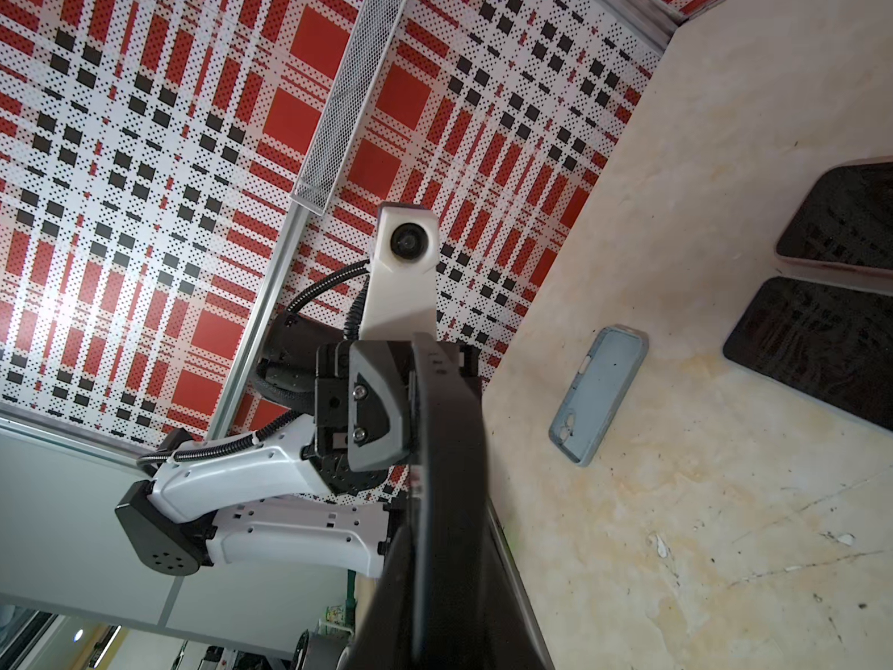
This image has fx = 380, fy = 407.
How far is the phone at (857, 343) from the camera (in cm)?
23.6
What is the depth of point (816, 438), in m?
0.247
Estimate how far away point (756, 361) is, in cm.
29.0
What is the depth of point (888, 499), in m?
0.207
